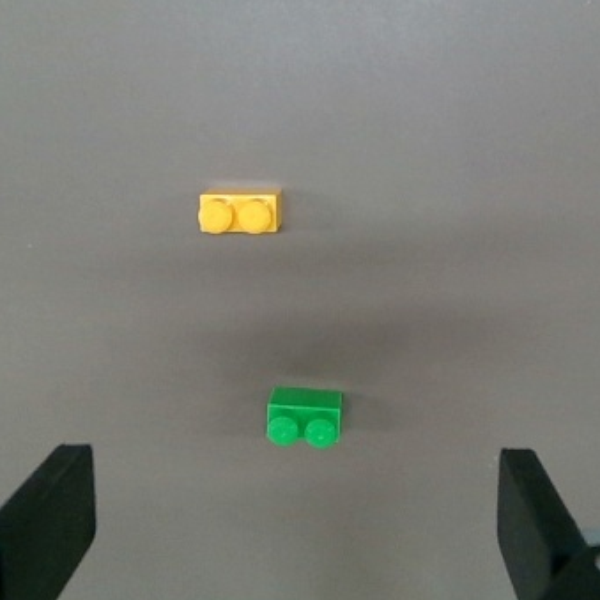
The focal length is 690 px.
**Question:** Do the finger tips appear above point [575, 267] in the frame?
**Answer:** no

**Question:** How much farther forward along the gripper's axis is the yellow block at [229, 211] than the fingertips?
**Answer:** 39.0 cm

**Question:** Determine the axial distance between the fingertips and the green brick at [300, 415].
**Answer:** 40.6 cm

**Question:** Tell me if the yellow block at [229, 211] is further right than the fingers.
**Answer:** no

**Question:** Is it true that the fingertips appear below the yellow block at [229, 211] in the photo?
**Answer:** yes

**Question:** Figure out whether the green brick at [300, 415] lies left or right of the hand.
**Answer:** left

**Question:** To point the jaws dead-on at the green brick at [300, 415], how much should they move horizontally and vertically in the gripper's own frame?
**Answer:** 2.7 cm to the left and 15.5 cm down

